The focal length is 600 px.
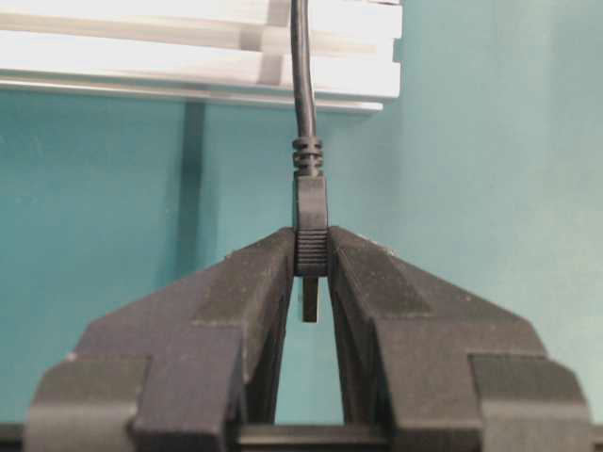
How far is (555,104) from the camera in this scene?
22.9cm

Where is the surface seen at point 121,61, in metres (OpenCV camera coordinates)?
(-0.050, -0.047, 0.176)

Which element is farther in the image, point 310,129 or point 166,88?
point 166,88

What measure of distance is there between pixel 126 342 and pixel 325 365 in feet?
0.476

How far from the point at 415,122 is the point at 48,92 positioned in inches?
5.02

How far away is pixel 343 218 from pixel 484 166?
5.8 centimetres

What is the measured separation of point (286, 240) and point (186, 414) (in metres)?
0.080

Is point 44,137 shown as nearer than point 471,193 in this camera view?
Yes

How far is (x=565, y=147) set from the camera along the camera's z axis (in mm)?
229

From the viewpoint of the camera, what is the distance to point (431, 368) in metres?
0.071

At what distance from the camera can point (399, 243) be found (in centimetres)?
21.8

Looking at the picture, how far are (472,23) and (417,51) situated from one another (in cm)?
2.5

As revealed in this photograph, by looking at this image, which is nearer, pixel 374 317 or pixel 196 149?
pixel 374 317

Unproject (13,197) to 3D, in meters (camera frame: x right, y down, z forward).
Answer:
(-0.092, -0.008, 0.198)

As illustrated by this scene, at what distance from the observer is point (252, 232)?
0.209 metres

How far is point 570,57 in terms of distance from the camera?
23.0cm

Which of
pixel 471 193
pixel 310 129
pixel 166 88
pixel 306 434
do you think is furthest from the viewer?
pixel 471 193

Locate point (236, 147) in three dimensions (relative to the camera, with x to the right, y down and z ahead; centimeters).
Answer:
(-1.9, -2.6, 20.9)

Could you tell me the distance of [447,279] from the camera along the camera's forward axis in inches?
8.69

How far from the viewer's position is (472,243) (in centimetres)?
22.2

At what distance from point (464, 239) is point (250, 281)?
0.456 ft

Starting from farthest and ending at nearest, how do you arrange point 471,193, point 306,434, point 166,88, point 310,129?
point 471,193, point 166,88, point 310,129, point 306,434

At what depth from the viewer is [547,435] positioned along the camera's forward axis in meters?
0.062
